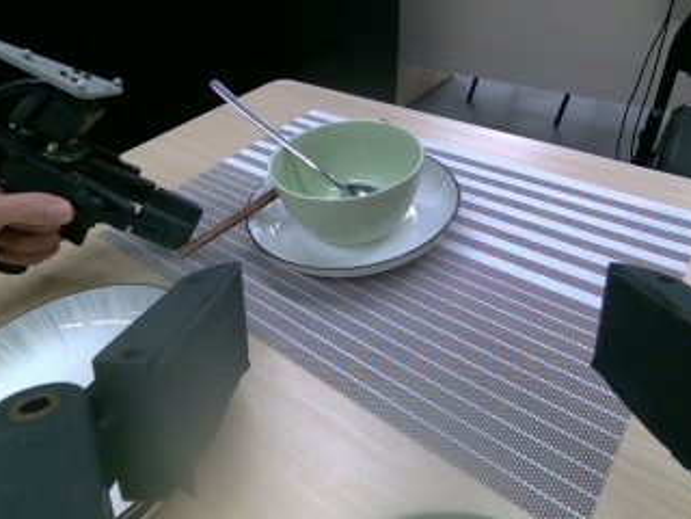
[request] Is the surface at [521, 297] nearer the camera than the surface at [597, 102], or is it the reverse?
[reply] The surface at [521, 297]
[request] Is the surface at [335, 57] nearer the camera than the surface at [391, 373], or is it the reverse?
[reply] The surface at [391, 373]
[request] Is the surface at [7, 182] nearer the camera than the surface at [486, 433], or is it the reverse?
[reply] The surface at [486, 433]
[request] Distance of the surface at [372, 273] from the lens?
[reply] 33.7 cm
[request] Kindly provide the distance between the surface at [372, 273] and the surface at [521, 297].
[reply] 10.9 cm
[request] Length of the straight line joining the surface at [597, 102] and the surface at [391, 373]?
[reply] 202.5 cm
